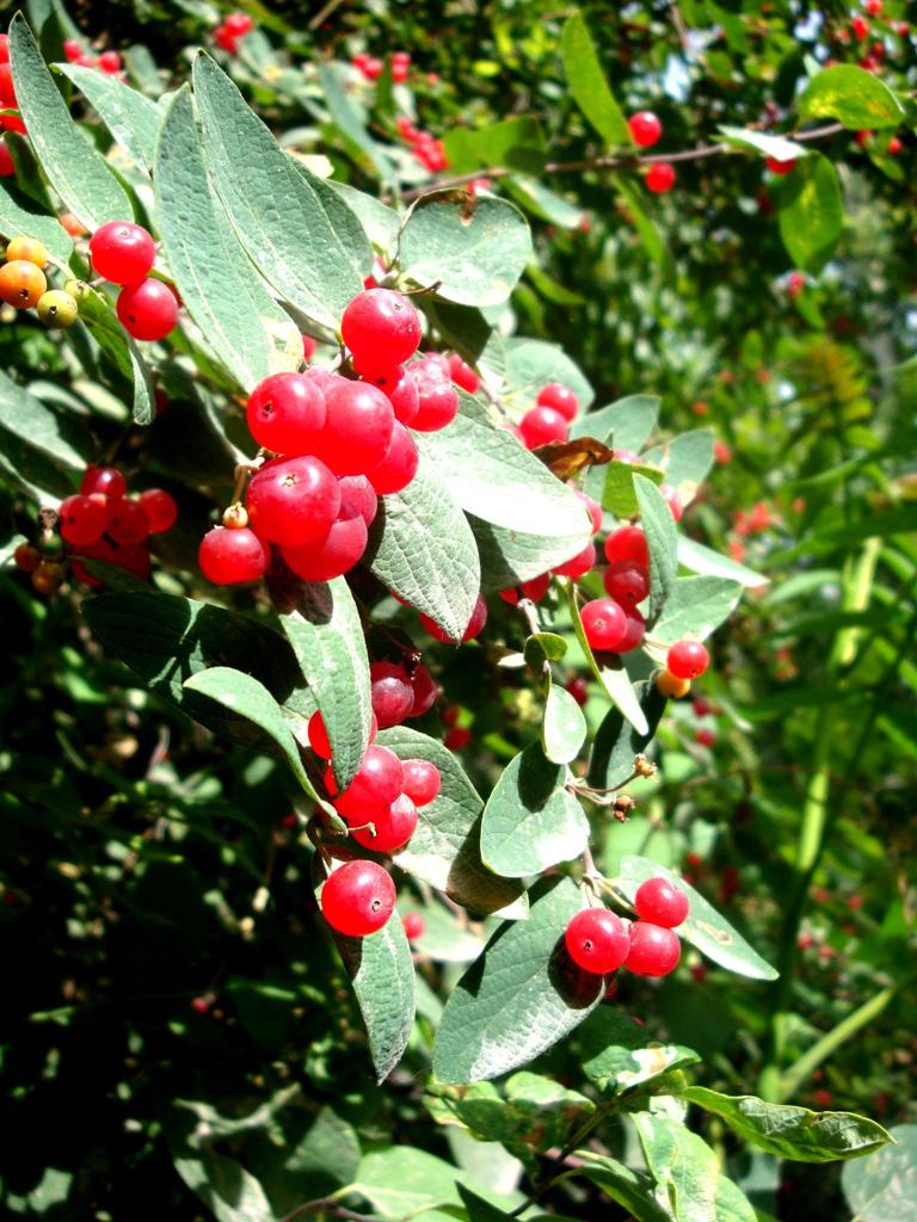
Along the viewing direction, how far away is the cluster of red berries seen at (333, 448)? roughly 12.4 centimeters
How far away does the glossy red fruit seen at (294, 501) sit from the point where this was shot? roughly 11.9 centimeters
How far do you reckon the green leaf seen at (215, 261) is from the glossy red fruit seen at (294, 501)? roughly 2.5 centimeters
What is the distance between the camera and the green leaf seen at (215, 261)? roughly 12.9 centimeters
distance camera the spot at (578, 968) roughly 14.4 centimeters
